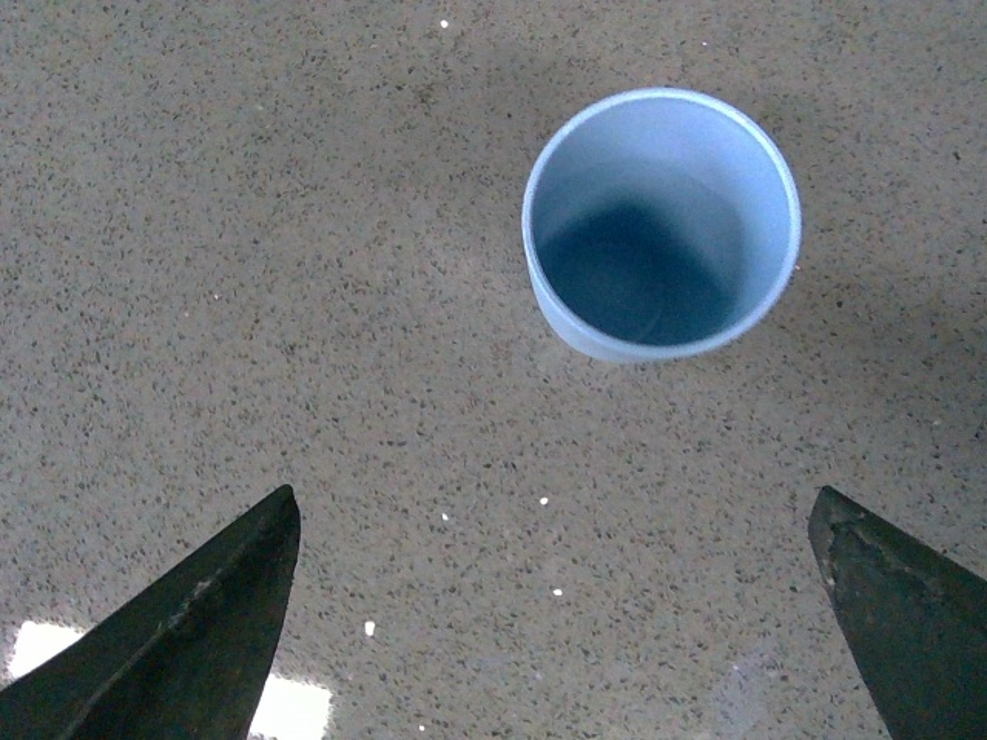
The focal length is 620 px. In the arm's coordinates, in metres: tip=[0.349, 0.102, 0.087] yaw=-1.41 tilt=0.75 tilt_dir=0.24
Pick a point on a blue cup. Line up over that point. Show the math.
Blue cup: at (663, 215)
Spot straight below the gripper: (535, 517)
Error right in the picture ≈ 0.050 m
Error up in the picture ≈ 0.116 m
Picture right, in the arm's axes = (cos(yaw), sin(yaw)) = (cos(-1.41), sin(-1.41)) = (0.160, -0.987)
Picture up, in the arm's axes = (-sin(yaw), cos(yaw)) = (0.987, 0.160)
Move = error right × picture right + error up × picture up = 0.050 × (0.160, -0.987) + 0.116 × (0.987, 0.160) = (0.122, -0.031) m
New position = tip + move = (0.349, 0.102) + (0.122, -0.031) = (0.471, 0.071) m
Length of the move = √(0.122² + (-0.031)²) = 0.126 m
Lined up before moving (within 0.02 m)? 0.126 ≥ 0.02, so no
